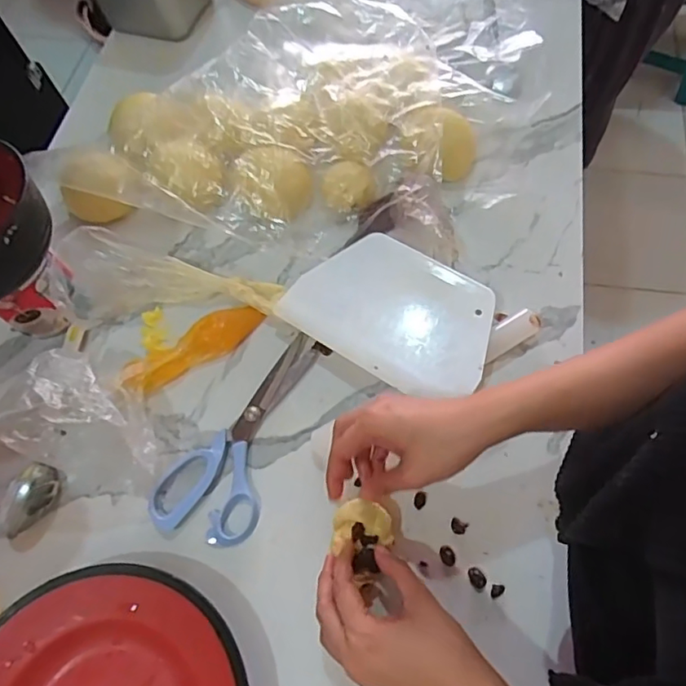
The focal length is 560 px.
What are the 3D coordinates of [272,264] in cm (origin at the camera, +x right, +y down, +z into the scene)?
(-6.8, -7.8, 56.0)

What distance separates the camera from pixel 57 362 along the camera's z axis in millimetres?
470

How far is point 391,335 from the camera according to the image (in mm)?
488

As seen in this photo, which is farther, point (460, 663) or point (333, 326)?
point (333, 326)

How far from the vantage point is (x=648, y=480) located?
256 mm

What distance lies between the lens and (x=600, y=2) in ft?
2.29

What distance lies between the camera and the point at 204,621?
0.42m

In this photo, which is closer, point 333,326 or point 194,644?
point 194,644

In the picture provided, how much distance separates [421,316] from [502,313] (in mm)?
84

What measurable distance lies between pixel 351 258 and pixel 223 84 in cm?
22.0

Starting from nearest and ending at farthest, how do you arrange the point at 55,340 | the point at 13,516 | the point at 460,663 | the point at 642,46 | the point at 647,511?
the point at 647,511
the point at 460,663
the point at 13,516
the point at 55,340
the point at 642,46

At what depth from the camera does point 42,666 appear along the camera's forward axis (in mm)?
421

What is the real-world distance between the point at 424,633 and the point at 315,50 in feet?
1.88

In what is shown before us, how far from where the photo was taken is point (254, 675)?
1.306 ft

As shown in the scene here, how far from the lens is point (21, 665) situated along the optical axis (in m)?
0.42

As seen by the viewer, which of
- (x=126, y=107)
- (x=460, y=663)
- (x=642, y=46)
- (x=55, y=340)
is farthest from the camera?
(x=642, y=46)

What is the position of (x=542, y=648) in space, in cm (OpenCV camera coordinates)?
(14.5, 22.0, 39.6)

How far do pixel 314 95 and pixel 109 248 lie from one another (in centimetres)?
26.1

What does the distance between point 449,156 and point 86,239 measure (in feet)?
1.20

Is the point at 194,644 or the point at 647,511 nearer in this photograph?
the point at 647,511

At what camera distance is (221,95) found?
0.56m

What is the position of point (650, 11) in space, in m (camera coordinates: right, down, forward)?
(0.616, -0.663, 1.062)

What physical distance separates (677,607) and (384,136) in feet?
1.56
